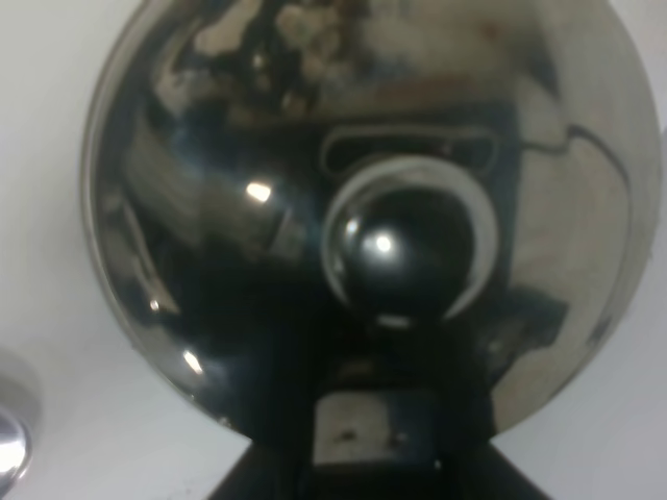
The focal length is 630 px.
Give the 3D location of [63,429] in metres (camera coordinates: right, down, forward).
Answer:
(-0.107, 0.070, 0.252)

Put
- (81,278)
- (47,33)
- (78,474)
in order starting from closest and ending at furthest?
(47,33), (81,278), (78,474)

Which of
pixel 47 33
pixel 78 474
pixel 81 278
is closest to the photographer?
pixel 47 33

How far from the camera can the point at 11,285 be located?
0.642 feet

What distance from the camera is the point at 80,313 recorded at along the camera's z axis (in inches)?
8.53

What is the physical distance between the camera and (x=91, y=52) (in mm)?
162

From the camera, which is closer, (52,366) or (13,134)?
(13,134)

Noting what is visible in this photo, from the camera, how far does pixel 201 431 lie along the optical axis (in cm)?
30.6

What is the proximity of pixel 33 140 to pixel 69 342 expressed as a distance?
0.270 feet

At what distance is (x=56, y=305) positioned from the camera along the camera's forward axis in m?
0.21

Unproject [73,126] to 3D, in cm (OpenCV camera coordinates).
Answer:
(-7.1, -3.4, 17.2)

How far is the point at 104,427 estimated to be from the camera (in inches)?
10.42

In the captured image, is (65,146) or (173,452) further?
(173,452)

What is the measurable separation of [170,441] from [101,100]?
0.18 m

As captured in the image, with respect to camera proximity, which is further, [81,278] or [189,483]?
[189,483]

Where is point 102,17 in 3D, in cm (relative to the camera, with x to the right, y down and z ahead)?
(-5.8, -5.8, 15.8)

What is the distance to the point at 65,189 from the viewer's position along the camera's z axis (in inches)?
7.21

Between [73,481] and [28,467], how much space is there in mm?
30

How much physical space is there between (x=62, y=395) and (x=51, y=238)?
7.7cm

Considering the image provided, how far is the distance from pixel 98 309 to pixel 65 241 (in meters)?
0.03

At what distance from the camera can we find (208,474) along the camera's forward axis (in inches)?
13.29

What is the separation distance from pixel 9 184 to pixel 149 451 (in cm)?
16.3

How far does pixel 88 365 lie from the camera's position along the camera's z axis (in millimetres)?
235
